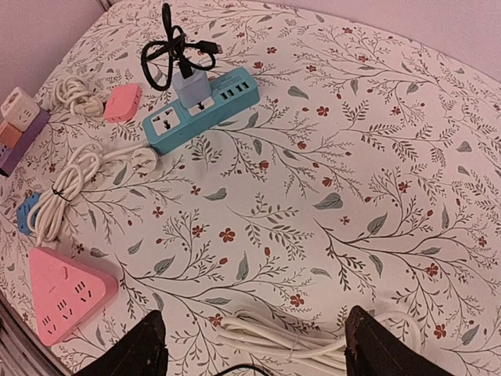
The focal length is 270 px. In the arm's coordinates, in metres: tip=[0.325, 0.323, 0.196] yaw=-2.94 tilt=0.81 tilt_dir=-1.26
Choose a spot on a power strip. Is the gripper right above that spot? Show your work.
Power strip: at (173, 125)
Where the gripper would land: (275, 300)
Gap right in the picture ≈ -0.116 m
Gap up in the picture ≈ 0.204 m
Picture right, in the arm's axes = (cos(yaw), sin(yaw)) = (cos(-2.94), sin(-2.94)) = (-0.980, -0.200)
Picture up, in the arm's axes = (-sin(yaw), cos(yaw)) = (0.200, -0.980)
Move = gap right · picture right + gap up · picture up = -0.116 · (-0.980, -0.200) + 0.204 · (0.200, -0.980) = (0.154, -0.177) m
Goal = tip + move = (0.325, 0.323) + (0.154, -0.177) = (0.479, 0.146) m
Distance to move = √(0.154² + (-0.177)²) = 0.235 m
Lined up (within 0.02 m)? 0.235 ≥ 0.02, so no
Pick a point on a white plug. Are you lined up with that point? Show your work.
White plug: at (143, 158)
Where the gripper would land: (275, 300)
Gap right in the picture ≈ -0.155 m
Gap up in the picture ≈ 0.165 m
Picture right, in the arm's axes = (cos(yaw), sin(yaw)) = (cos(-2.94), sin(-2.94)) = (-0.980, -0.200)
Picture up, in the arm's axes = (-sin(yaw), cos(yaw)) = (0.200, -0.980)
Move = gap right · picture right + gap up · picture up = -0.155 · (-0.980, -0.200) + 0.165 · (0.200, -0.980) = (0.185, -0.131) m
Goal = tip + move = (0.325, 0.323) + (0.185, -0.131) = (0.510, 0.192) m
Distance to move = √(0.185² + (-0.131)²) = 0.227 m
Lined up (within 0.02 m)? 0.227 ≥ 0.02, so no
